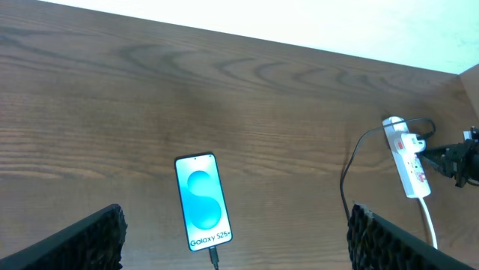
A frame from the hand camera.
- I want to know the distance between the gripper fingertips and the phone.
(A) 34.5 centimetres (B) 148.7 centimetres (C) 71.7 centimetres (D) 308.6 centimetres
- (A) 34.5 centimetres
